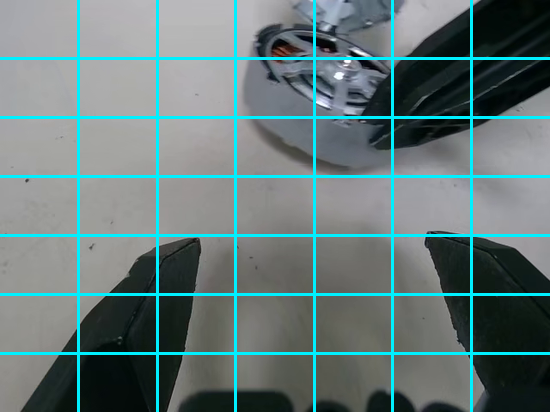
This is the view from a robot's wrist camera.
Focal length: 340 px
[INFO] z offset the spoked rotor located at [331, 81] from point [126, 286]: 7.9 cm.
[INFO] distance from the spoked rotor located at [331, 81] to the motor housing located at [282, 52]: 2.7 cm.
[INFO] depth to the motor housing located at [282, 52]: 15.5 cm.
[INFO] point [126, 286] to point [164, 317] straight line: 1.1 cm.
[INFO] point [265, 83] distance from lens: 14.4 cm.
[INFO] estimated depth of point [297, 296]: 13.2 cm.
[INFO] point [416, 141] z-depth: 13.6 cm.
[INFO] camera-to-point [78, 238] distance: 13.8 cm.
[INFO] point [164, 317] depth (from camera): 7.4 cm.
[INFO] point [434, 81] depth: 11.7 cm.
